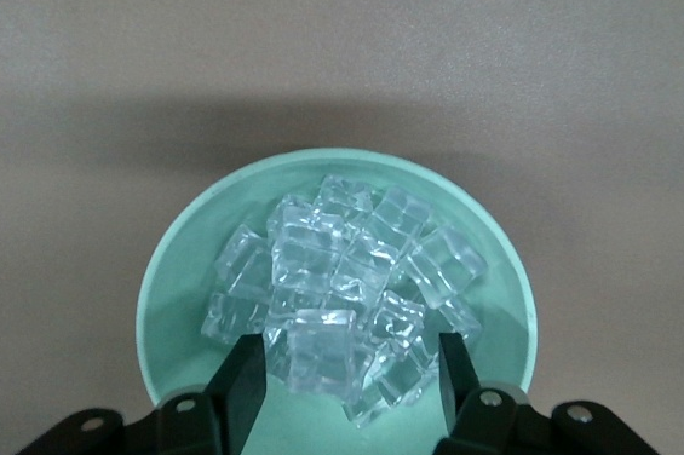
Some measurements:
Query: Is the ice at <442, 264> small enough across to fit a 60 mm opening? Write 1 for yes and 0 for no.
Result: 1
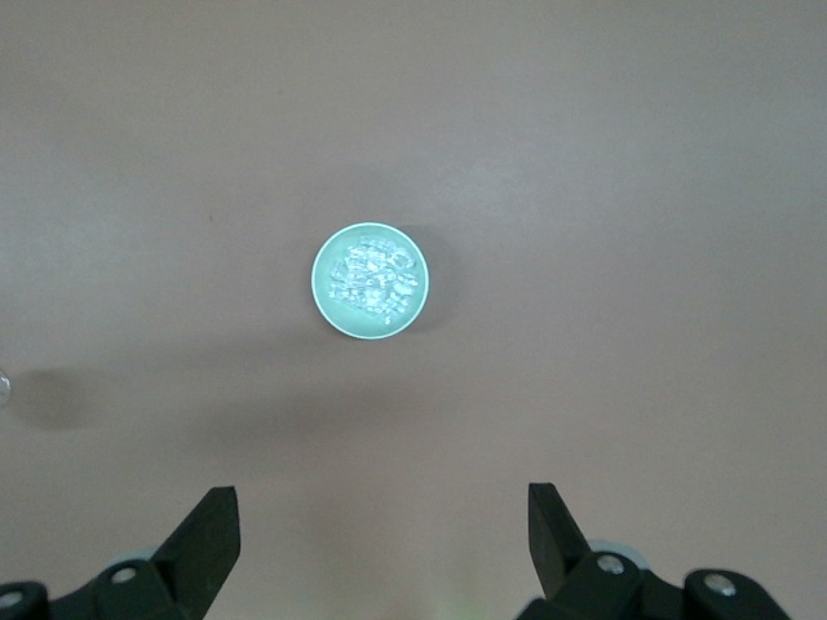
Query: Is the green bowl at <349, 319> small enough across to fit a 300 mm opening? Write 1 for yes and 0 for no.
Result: 1
